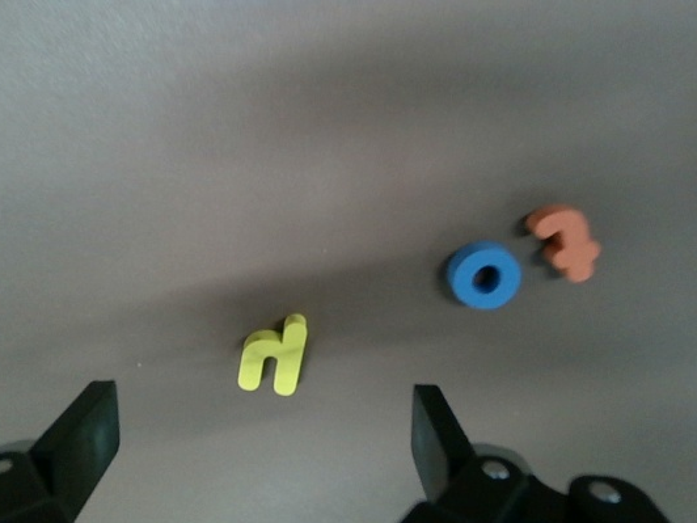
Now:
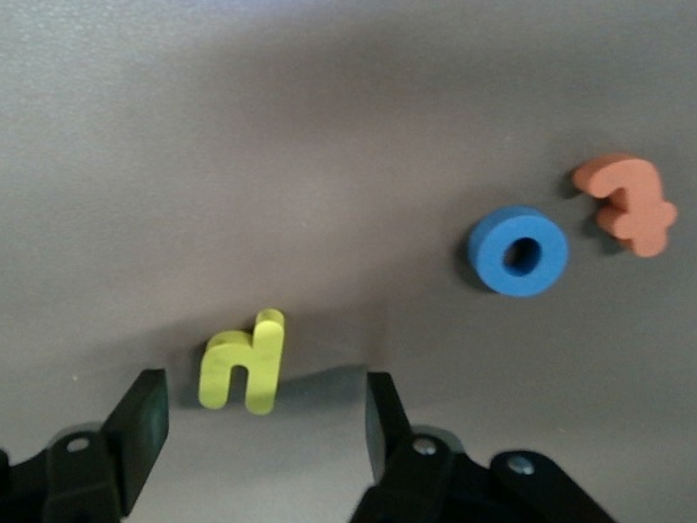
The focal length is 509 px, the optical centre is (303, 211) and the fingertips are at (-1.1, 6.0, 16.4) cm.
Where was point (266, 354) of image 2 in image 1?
[292, 348]
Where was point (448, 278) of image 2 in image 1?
[431, 293]
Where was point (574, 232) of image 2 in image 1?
[525, 262]
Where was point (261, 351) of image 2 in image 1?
[288, 346]
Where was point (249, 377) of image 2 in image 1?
[277, 365]
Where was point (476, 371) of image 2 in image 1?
[451, 365]
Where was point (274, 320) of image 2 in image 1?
[299, 322]
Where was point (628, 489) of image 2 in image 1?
[573, 444]
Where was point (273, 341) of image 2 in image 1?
[298, 338]
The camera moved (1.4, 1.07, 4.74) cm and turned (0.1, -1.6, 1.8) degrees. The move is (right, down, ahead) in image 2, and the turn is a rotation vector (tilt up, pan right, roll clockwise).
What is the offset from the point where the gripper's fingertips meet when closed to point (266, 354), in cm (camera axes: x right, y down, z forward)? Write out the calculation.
Match in image 1: (292, 348)
Lens distortion: small
Corrected for the turn = (292, 348) rotated by (-0.1, 1.6, -1.8) degrees = (311, 349)
Disparity in x = 311 - 266 = 45 px
Pixels from centre = 311 - 303 = 8 px
Depth = (focal length * move right - pixels from centre * move ahead) / disparity = (509 * 1.4 - 8 * 4.74) / 45 = (712.6 - 37.92) / 45 = 674.68 / 45 = 15.0 cm
Right of the camera = (x - centre x) * depth / focal length = (266 - 303) * 15.0 / 509 = -1.1 cm
Down from the camera = (y - centre y) * depth / focal length = (354 - 211) * 15.0 / 509 = 4.2 cm
From the fingertips = (right, down, depth) - fingertips = (-1.1, 4.2, 15.0) - (-1.1, 6.0, 16.4) = (0.0, -1.8, -1.4) cm
Would closing now pinch that exact spot? no
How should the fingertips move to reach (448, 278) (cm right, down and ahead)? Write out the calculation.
Match in image 1: (431, 293)
Lens distortion: small
Corrected for the turn = (431, 293) rotated by (-0.1, 1.6, -1.8) degrees = (449, 290)
Disparity in y = 290 - 278 = 12 px
Pixels from centre = 290 - 211 = 79 px
Depth = (focal length * move down - pixels from centre * move ahead) / disparity = (509 * 1.07 - 79 * 4.74) / 12 = (544.63 - 374.46) / 12 = 170.17 / 12 = 14.2 cm
Right of the camera = (x - centre x) * depth / focal length = (448 - 303) * 14.2 / 509 = 4.0 cm
Down from the camera = (y - centre y) * depth / focal length = (278 - 211) * 14.2 / 509 = 1.9 cm
From the fingertips = (right, down, depth) - fingertips = (4.0, 1.9, 14.2) - (-1.1, 6.0, 16.4) = (5.1, -4.1, -2.2) cm
Would closing now pinch that exact spot? no
